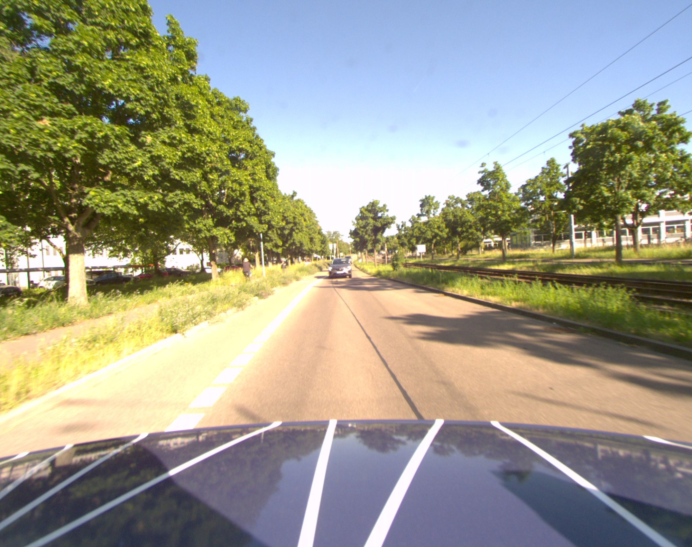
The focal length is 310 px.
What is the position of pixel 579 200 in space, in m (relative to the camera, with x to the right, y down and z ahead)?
(12.47, -3.95, 17.30)

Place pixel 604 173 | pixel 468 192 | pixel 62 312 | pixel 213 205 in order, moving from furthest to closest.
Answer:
pixel 468 192 > pixel 213 205 > pixel 604 173 > pixel 62 312

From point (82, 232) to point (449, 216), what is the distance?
1478 inches

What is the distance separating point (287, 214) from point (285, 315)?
2378 cm

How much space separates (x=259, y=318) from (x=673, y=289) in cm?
1459

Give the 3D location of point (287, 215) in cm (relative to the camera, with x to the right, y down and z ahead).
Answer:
(-609, -598, 3188)

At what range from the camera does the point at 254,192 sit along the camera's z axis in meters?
21.5

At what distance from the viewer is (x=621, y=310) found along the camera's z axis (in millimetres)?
6384

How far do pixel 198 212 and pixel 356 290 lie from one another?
1301 cm

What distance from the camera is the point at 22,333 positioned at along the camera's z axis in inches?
288

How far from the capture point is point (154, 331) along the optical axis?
689 cm

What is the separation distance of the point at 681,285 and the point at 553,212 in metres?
34.3

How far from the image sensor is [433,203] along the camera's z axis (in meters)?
51.8

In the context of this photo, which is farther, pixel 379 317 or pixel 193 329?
pixel 379 317

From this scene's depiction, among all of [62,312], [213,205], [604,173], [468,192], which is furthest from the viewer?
[468,192]

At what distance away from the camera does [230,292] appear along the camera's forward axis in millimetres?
10989

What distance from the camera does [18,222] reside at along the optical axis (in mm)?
9271

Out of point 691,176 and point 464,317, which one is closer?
point 464,317

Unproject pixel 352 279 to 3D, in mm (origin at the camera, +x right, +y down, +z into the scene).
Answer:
(453, 402, 23826)

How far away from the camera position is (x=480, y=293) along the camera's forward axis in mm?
11503

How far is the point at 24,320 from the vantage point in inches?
299

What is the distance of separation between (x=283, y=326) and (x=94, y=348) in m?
3.90

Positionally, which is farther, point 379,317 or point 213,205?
point 213,205
